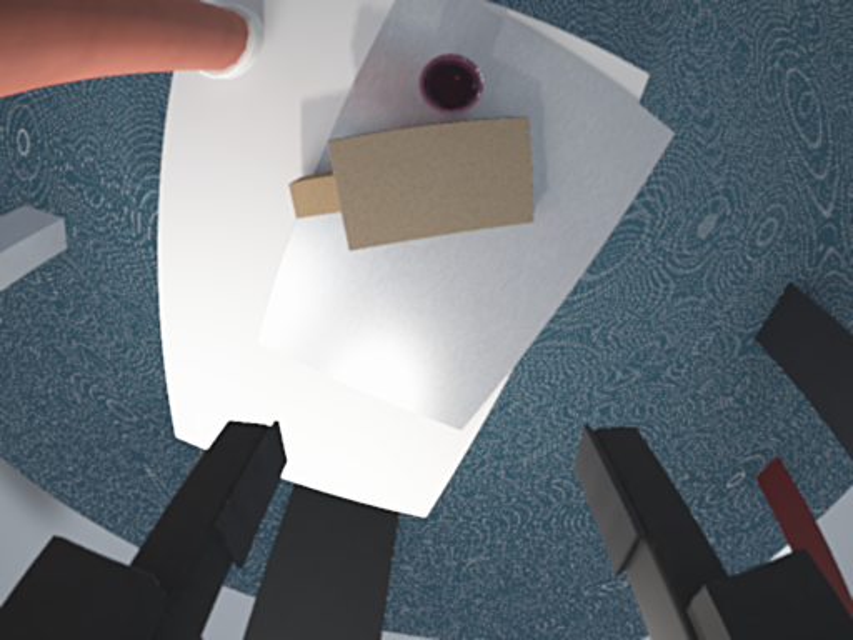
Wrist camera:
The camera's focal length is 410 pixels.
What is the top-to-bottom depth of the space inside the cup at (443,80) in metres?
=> 0.052 metres.
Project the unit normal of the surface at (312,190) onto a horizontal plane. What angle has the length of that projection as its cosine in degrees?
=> 90 deg.
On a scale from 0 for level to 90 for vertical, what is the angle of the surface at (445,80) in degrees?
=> 0 deg.
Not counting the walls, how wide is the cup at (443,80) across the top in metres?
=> 0.051 metres.
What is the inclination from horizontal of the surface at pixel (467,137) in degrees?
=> 12 deg.
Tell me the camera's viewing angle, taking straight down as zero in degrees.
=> 31 deg.
